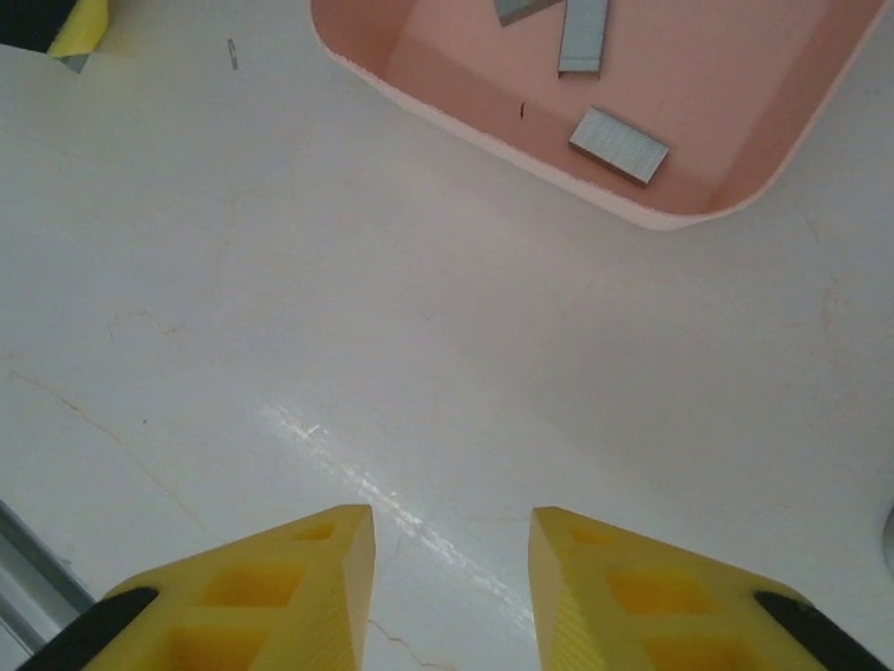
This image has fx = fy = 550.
Does the TCP fall short of the tray at (727, 84) after 70 mm along its heading? (Y/N) Answer: Y
Before grasping the tray at (727, 84), what lateral and vertical alignment move is needed? Answer: The move is 81 mm to the right and 66 mm up.
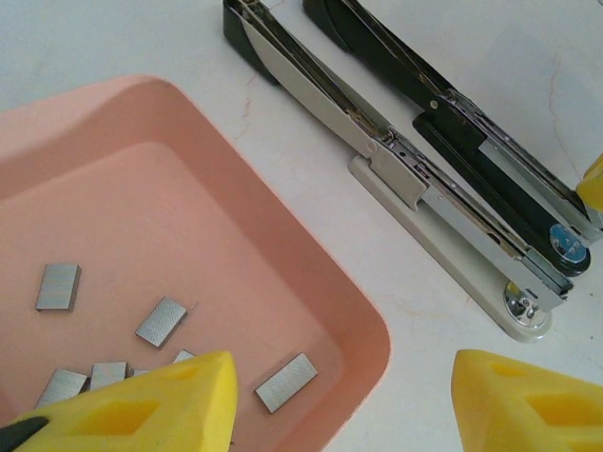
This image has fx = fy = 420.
Does the TCP fall short of the pink tray at (316, 271) after 200 mm along its heading? (Y/N) Answer: N
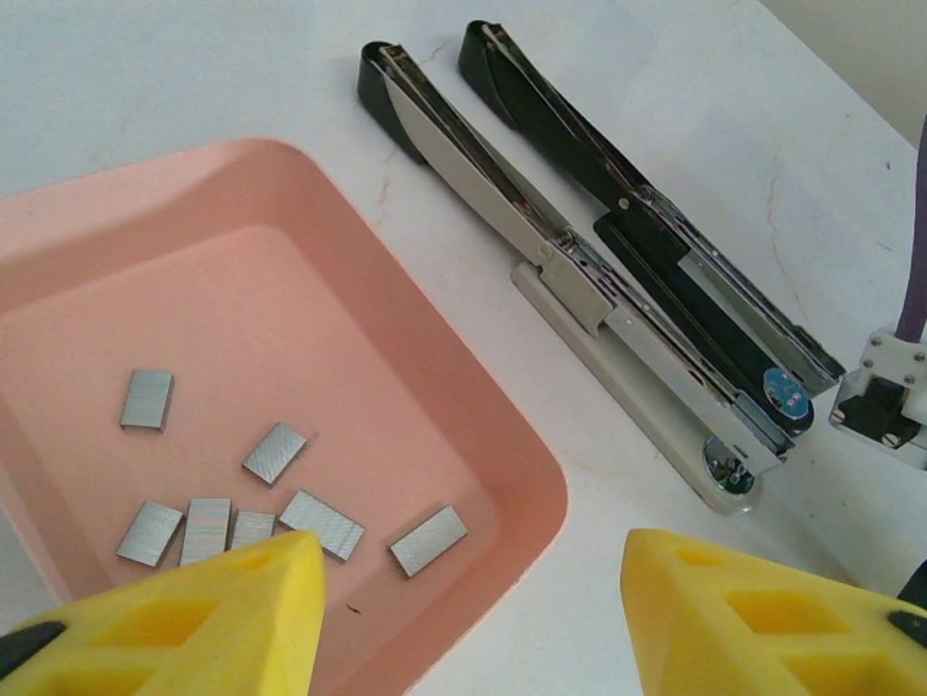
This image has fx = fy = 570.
Does the TCP fall short of the salmon-pink tray at (478, 421) after 50 mm along its heading? (Y/N) Answer: Y
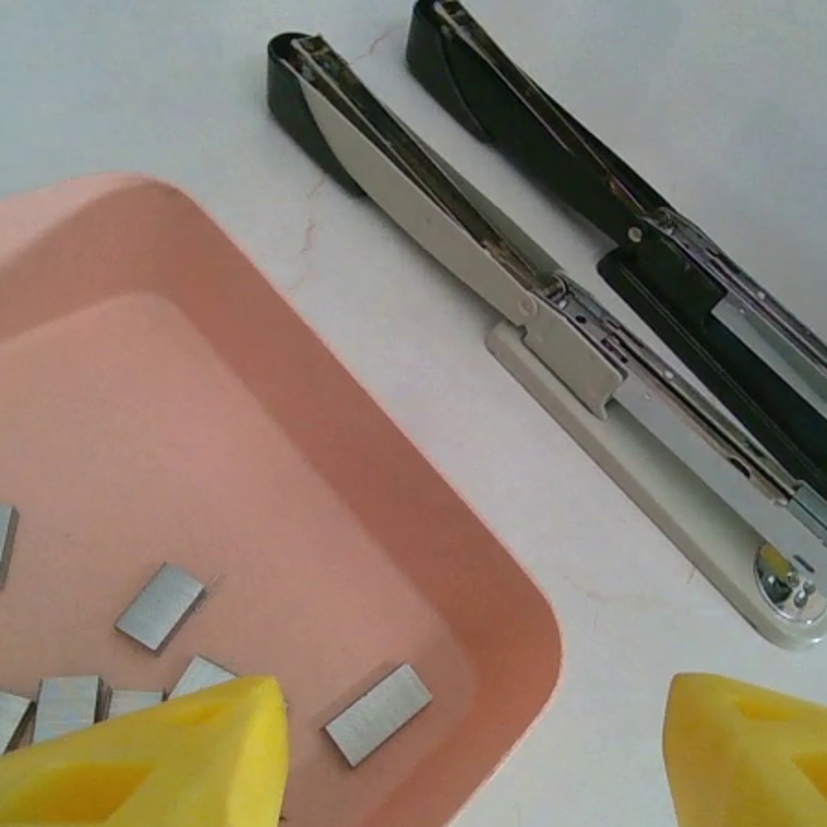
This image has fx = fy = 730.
Does the TCP fall short of the salmon-pink tray at (419, 466) after 150 mm along its heading? (Y/N) Answer: N
